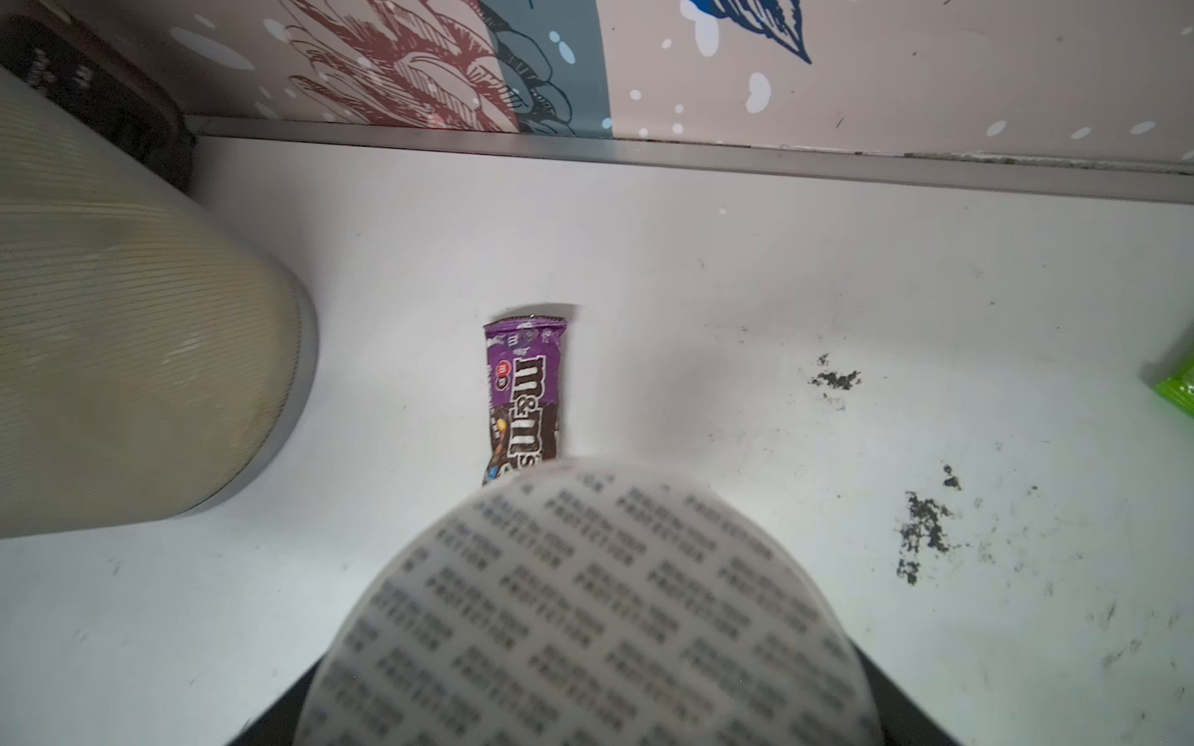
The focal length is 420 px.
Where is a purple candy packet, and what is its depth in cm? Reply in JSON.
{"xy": [524, 340], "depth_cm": 29.0}
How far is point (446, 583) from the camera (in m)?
0.06
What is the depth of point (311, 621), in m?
0.28
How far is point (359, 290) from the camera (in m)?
0.34
